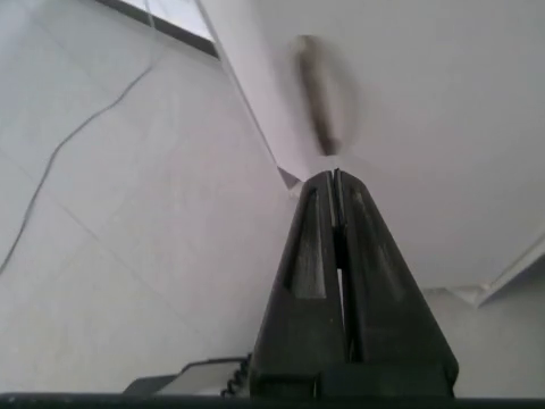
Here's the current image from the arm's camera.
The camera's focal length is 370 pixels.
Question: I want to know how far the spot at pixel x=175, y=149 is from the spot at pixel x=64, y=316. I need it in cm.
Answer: roughly 62.9 cm

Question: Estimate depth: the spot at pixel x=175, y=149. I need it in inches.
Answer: roughly 51.2 in

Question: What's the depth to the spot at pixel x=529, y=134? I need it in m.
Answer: roughly 0.347 m

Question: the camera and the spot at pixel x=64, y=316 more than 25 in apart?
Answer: yes

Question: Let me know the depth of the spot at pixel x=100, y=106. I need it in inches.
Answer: roughly 58.9 in

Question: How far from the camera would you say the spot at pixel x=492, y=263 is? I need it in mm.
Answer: roughly 615 mm

